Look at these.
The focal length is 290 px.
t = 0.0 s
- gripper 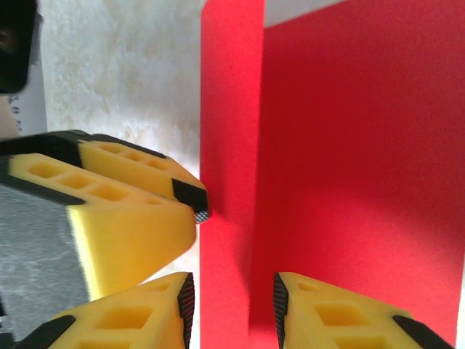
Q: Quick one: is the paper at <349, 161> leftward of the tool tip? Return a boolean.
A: false
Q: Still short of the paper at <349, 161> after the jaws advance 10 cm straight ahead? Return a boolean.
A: false
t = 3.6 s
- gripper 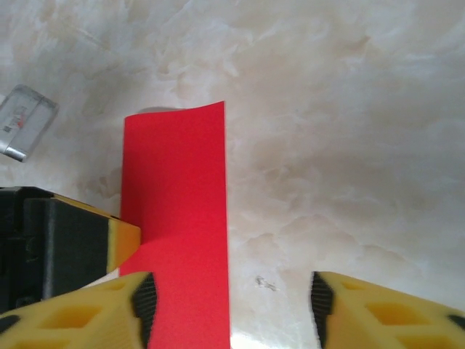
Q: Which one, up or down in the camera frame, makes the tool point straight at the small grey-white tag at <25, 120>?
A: Needs to go up.
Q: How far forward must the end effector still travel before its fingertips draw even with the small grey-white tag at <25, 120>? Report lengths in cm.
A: The small grey-white tag at <25, 120>: 9.9 cm.
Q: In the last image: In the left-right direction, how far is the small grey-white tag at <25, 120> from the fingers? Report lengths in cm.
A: Maybe 12.4 cm to the left.
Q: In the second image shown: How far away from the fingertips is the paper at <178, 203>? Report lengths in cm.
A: Looks like 13.3 cm.
